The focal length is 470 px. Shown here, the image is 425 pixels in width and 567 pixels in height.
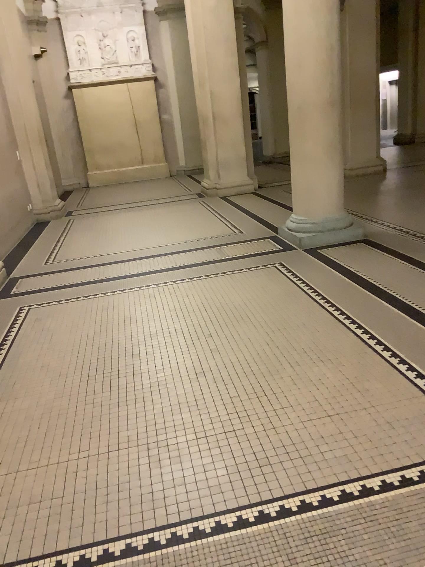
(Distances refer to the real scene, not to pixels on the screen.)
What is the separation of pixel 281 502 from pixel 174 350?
4.66 ft

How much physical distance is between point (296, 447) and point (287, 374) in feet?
2.01

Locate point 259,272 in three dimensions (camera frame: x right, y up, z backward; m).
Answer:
(0.44, 0.04, -4.32)

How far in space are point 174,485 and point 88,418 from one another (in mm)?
699

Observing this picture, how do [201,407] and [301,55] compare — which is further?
[301,55]

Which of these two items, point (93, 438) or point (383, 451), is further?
point (93, 438)

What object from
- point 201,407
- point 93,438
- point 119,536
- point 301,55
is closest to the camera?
point 119,536

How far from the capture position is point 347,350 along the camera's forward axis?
109 inches

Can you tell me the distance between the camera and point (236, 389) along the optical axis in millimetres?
2492

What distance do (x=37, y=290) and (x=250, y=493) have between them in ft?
11.0

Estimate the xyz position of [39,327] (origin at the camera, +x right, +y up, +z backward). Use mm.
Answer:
(-1330, -391, -3643)

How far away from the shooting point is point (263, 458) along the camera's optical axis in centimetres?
196

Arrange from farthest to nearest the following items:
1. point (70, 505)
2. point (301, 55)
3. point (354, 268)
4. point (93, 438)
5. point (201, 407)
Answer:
point (301, 55), point (354, 268), point (201, 407), point (93, 438), point (70, 505)

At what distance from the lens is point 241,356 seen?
283cm

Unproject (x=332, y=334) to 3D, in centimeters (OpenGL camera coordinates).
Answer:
(76, -36, -297)

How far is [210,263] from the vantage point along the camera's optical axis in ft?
15.5

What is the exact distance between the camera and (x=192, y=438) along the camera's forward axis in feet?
7.04

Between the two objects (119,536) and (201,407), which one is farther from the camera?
(201,407)

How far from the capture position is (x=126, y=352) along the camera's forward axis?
10.0 ft

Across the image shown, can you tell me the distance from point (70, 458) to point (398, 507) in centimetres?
136

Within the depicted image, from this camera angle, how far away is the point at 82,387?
268cm

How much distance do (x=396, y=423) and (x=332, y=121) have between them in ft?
11.2

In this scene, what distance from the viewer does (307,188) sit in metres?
4.91
